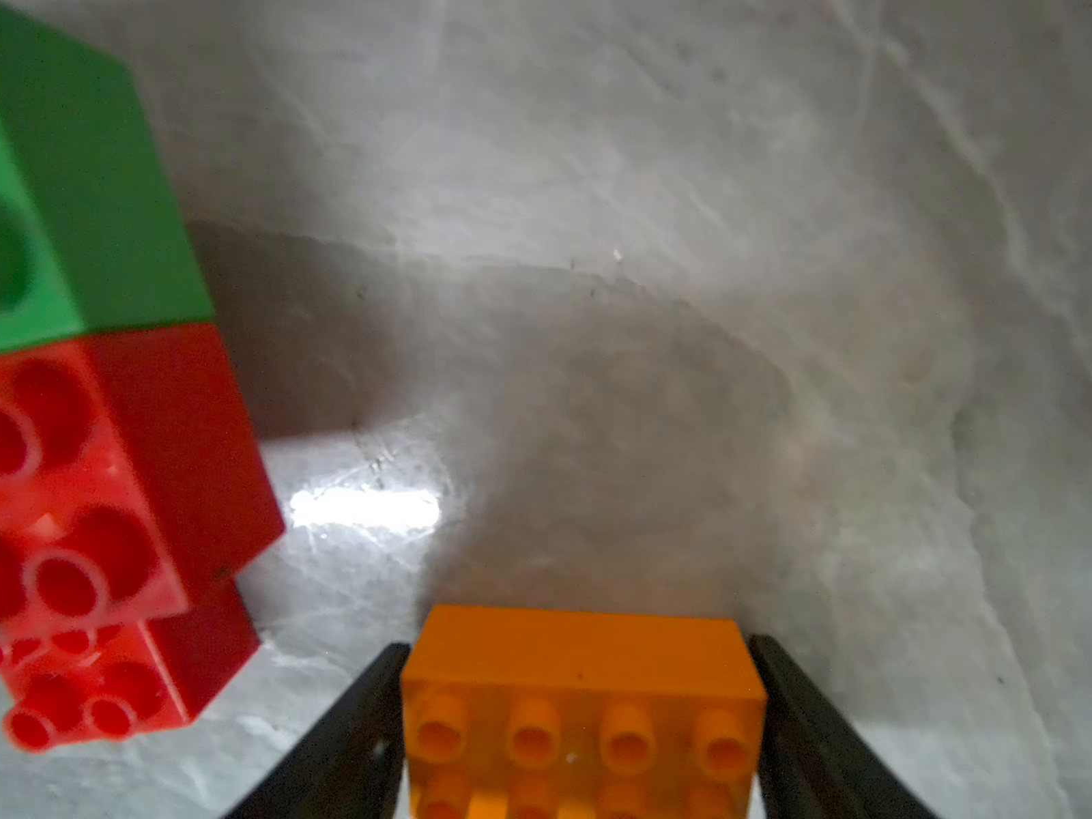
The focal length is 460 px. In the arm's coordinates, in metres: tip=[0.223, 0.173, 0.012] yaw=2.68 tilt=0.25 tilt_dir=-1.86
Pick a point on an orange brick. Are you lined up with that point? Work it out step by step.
Orange brick: at (581, 681)
Going straight down, the gripper lands at: (570, 670)
Gap right in the image ≈ 0.003 m
Gap up in the image ≈ 0.008 m (measured in the arm's xy plane; from this camera angle, the point appears below the landing spot)
Image right, in the arm's axes = (cos(yaw), sin(yaw)) = (cos(2.68), sin(2.68)) = (-0.895, 0.445)
Image up, in the arm's axes = (-sin(yaw), cos(yaw)) = (-0.445, -0.895)
Move = gap right × image right + gap up × image up = 0.003 × (-0.895, 0.445) + 0.008 × (-0.445, -0.895) = (-0.006, -0.006) m
Goal = tip + move = (0.223, 0.173) + (-0.006, -0.006) = (0.217, 0.167) m
Length of the move = √((-0.006)² + (-0.006)²) = 0.008 m
Lined up (within 0.02 m)? 0.008 < 0.02, so yes
